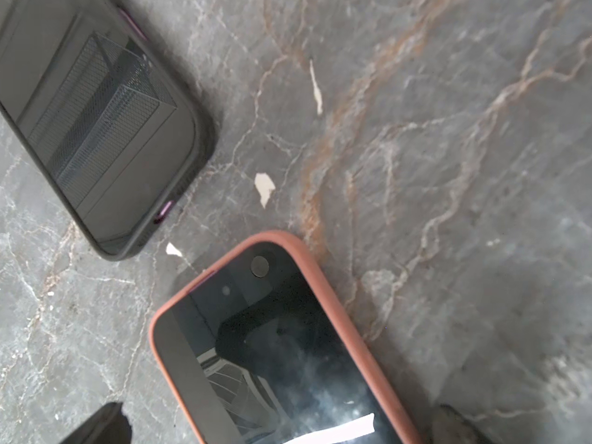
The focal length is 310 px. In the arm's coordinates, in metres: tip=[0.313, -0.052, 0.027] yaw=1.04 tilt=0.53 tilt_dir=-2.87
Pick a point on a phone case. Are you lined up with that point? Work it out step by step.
Phone case: at (293, 246)
Where the gripper would land: (295, 400)
Gap right in the picture ≈ -0.002 m
Gap up in the picture ≈ 0.049 m
Picture right, in the arm's axes = (cos(yaw), sin(yaw)) = (cos(1.04), sin(1.04)) = (0.506, 0.862)
Picture up, in the arm's axes = (-sin(yaw), cos(yaw)) = (-0.862, 0.506)
Move = gap right * picture right + gap up * picture up = -0.002 * (0.506, 0.862) + 0.049 * (-0.862, 0.506) = (-0.043, 0.023) m
New position = tip + move = (0.313, -0.052) + (-0.043, 0.023) = (0.270, -0.029) m
Length of the move = sqrt((-0.043)^2 + 0.023^2) = 0.049 m
Lined up (within 0.02 m)? 0.049 >= 0.02, so no
